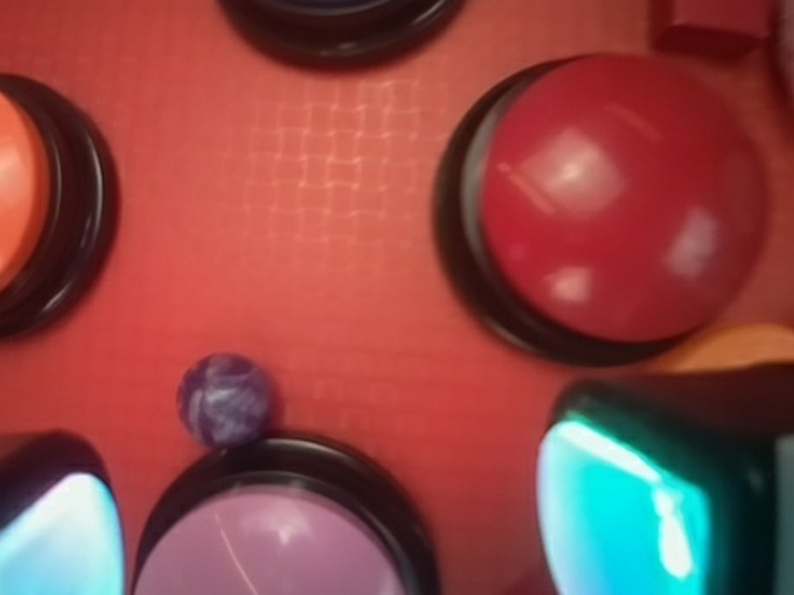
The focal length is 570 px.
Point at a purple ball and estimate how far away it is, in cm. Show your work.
Pixel: (224, 398)
Endpoints: (226, 353), (226, 447)
Apparent size = 447 − 353 = 94 px
True size ≈ 2.4 cm
Depth = focal length × true size / apparent size = 570 × 2.4 / 94 = 14.6 cm
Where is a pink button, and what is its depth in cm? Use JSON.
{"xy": [275, 587], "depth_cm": 13.2}
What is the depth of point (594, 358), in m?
0.147
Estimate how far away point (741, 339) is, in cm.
14.1
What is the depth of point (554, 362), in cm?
15.8
